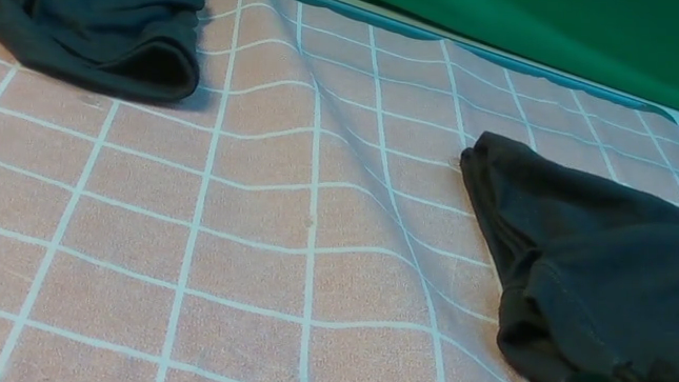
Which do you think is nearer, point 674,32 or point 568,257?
point 568,257

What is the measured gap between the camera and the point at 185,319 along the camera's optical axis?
0.33 metres

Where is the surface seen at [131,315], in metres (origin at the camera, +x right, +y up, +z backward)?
(-0.071, -0.042, -0.319)

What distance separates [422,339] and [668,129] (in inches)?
14.24

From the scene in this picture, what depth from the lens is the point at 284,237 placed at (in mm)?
388

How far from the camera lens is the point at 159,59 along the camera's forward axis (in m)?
0.44

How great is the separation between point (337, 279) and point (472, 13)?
1.056ft

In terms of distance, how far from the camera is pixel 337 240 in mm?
387

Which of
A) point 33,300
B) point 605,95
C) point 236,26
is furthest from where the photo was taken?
point 605,95

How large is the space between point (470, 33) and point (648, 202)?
8.02 inches

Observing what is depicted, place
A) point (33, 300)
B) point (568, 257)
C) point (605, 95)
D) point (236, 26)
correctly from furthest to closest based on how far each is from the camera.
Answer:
1. point (605, 95)
2. point (236, 26)
3. point (568, 257)
4. point (33, 300)

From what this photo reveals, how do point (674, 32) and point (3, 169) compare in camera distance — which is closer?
point (3, 169)

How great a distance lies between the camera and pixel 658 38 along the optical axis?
2.165 ft

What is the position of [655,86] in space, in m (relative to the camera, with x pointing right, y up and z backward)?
(0.216, 0.071, -0.674)

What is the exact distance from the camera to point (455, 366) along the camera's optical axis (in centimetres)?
34.7

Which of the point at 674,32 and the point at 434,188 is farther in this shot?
the point at 674,32

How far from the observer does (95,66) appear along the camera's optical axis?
43.3cm

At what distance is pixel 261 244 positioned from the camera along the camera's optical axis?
1.244ft

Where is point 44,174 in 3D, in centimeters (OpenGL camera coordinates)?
(-11.5, 0.7, -36.4)

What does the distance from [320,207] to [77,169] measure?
0.334ft

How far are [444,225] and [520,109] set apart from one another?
0.17 metres

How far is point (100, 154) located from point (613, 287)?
220 mm

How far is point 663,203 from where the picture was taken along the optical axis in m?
0.50
